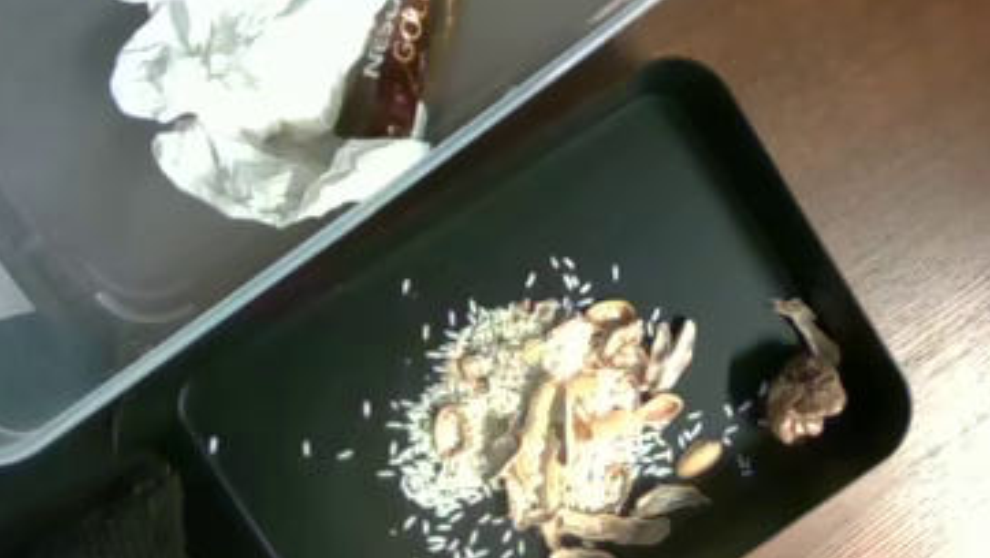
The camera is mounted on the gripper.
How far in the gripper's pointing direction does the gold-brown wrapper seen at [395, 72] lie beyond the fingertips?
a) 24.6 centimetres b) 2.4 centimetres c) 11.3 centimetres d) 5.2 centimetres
a
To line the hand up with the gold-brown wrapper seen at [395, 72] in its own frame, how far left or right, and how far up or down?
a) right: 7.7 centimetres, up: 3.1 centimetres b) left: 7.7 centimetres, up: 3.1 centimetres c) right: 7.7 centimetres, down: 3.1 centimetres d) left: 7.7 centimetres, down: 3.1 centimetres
d
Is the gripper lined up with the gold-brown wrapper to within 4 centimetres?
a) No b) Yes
a
